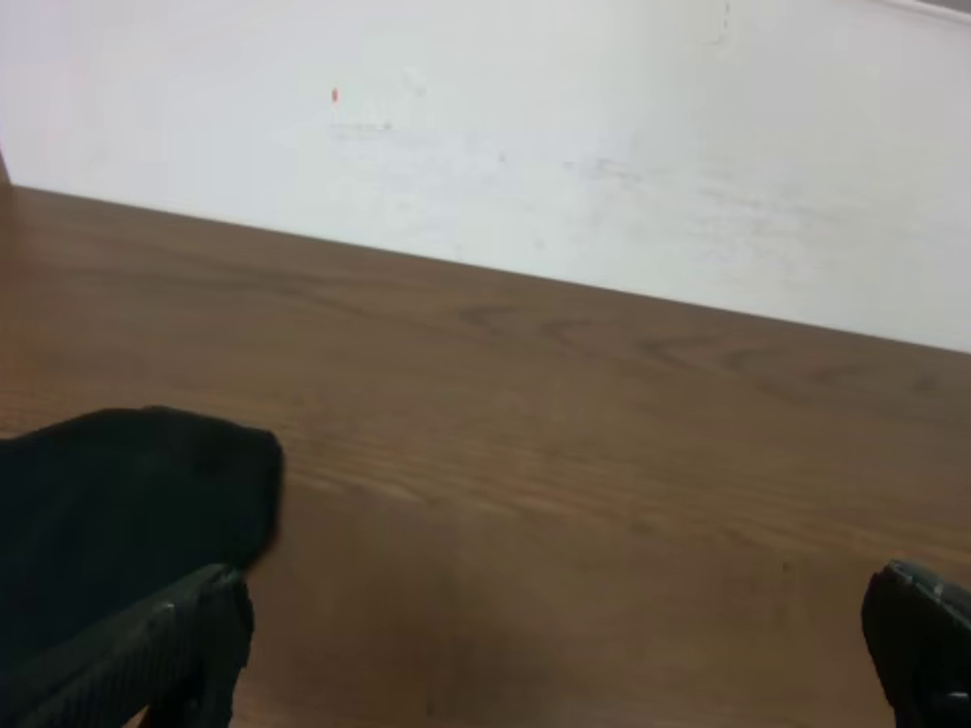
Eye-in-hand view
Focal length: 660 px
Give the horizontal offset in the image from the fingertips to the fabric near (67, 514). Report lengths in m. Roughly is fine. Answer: Left by 0.29 m
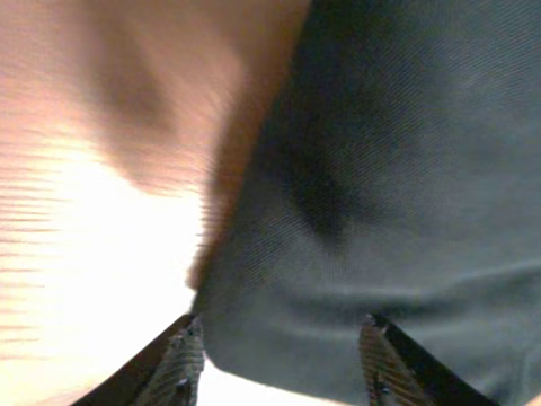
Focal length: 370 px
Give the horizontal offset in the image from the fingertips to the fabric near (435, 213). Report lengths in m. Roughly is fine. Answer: Right by 0.07 m
